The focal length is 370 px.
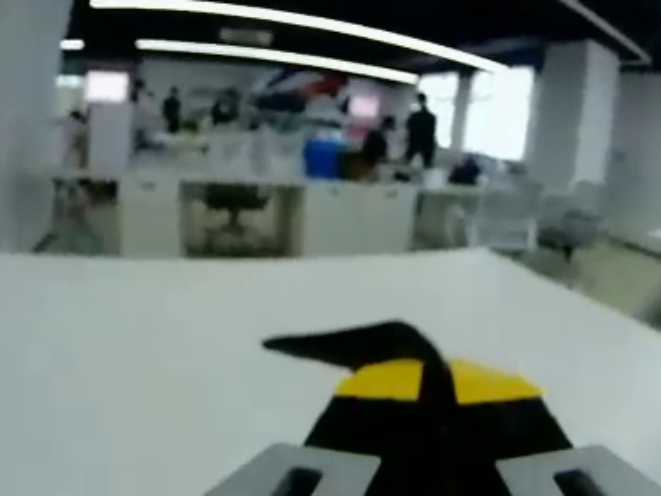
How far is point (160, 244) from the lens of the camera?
83.35 inches

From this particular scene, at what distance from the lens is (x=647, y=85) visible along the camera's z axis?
328.3 cm

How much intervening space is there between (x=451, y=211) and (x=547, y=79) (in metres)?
2.81

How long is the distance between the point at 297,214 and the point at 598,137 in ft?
12.10

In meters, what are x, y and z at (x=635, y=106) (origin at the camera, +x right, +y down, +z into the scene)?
(4.055, -1.889, 3.522)

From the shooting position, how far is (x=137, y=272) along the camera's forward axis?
798 millimetres

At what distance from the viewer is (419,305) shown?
0.78m

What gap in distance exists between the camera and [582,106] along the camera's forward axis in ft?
10.70

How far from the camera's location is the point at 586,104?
128.55 inches

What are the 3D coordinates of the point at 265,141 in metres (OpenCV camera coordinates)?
(-0.432, -0.653, 2.280)

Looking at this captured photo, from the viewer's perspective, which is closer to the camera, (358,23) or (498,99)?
(358,23)

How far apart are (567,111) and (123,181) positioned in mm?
4413

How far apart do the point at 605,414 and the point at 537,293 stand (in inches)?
18.96

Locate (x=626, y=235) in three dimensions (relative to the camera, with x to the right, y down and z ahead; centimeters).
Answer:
(399.2, -5.5, 392.6)

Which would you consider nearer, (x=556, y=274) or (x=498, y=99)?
(x=556, y=274)

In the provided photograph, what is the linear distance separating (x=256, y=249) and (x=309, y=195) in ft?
3.07

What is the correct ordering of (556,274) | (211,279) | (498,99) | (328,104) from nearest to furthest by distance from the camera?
(211,279) → (556,274) → (498,99) → (328,104)

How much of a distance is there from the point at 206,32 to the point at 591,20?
238.36 inches

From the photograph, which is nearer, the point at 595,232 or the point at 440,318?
the point at 440,318

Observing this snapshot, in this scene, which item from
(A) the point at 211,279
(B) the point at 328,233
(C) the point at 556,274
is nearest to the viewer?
(A) the point at 211,279

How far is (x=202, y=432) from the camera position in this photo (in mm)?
407

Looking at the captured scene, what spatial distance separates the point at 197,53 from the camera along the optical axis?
6442 mm

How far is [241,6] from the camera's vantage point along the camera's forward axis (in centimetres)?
407.2
